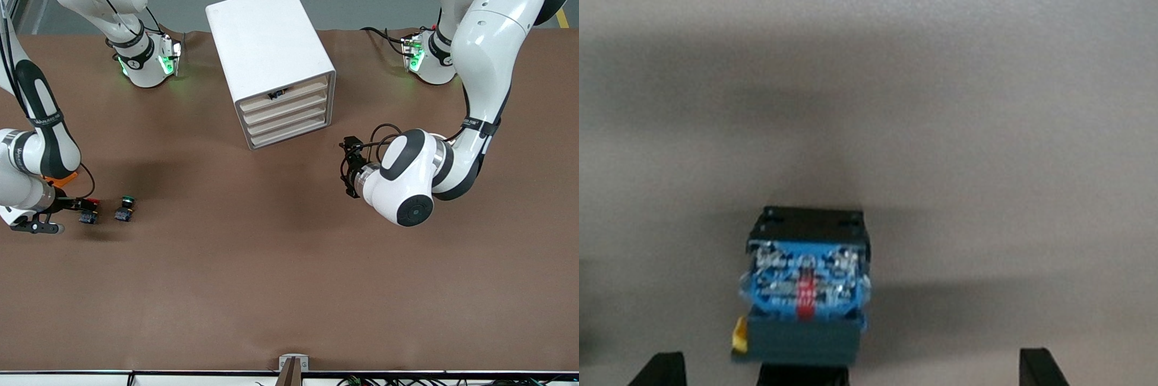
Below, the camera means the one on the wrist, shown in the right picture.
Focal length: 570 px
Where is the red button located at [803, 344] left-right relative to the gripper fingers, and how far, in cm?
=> left by 1.3 cm
